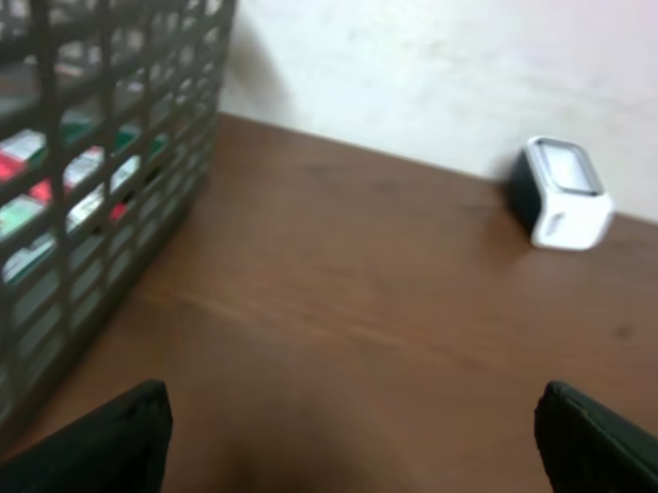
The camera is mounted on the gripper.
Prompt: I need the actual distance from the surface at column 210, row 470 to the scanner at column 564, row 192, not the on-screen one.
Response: ~17.3 in

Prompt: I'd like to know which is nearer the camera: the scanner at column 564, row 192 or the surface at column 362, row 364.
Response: the surface at column 362, row 364

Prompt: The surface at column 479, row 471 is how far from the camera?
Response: ~10.8 in

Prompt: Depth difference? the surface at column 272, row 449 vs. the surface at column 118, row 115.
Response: ~1.9 in

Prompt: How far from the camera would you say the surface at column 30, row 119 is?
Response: ~6.0 in

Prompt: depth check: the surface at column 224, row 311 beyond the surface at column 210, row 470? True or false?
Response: true

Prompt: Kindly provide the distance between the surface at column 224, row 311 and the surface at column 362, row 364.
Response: ~4.3 in

